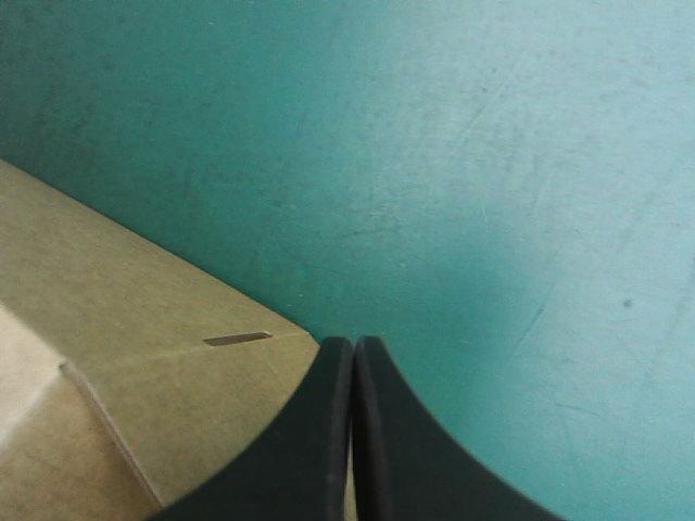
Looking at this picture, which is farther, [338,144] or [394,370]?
[338,144]

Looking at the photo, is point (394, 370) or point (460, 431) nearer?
point (394, 370)

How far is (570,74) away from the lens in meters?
0.249

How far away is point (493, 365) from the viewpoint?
0.258 metres

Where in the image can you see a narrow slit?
(237, 340)

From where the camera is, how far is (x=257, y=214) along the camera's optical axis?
284mm

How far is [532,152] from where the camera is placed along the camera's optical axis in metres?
0.253

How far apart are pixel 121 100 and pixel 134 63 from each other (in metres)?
0.021

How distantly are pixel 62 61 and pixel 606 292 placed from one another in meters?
0.311

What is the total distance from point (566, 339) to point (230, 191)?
182 millimetres

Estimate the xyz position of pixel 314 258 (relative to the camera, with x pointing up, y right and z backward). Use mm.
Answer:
(-12, -16, -278)

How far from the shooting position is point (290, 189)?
28.0 cm

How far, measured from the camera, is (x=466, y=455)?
0.076 meters

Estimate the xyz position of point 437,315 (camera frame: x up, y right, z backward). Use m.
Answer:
(-0.039, 0.045, -0.264)

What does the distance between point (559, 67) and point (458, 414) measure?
0.171m

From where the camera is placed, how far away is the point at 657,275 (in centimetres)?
24.2

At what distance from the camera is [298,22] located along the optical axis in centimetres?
27.7
